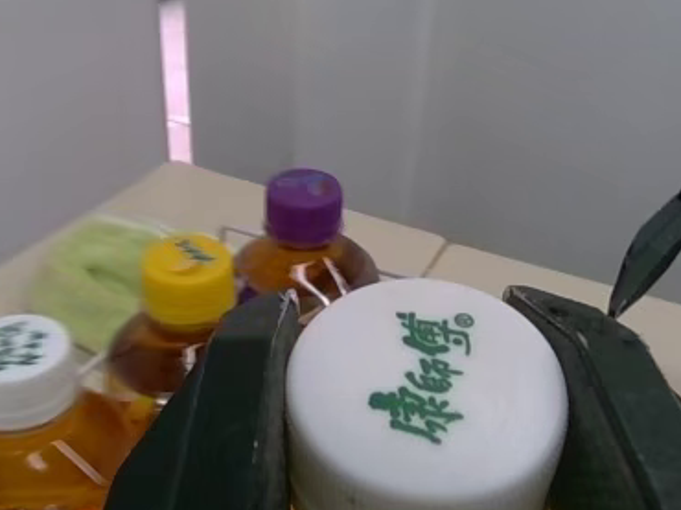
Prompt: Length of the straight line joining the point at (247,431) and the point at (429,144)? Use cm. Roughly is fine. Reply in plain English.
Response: distance from the point at (247,431) to the point at (429,144) is roughly 101 cm

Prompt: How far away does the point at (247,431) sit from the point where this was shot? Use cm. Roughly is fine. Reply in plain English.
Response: The camera sees the point at (247,431) at a depth of 7 cm.

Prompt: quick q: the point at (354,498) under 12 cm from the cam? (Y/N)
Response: Y

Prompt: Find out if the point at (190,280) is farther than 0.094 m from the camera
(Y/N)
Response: Y

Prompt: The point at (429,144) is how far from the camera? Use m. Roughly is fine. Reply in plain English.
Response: From the lens, the point at (429,144) is about 1.05 m away.

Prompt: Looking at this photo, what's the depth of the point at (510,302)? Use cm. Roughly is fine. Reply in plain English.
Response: The z-distance from the camera to the point at (510,302) is 10 cm.

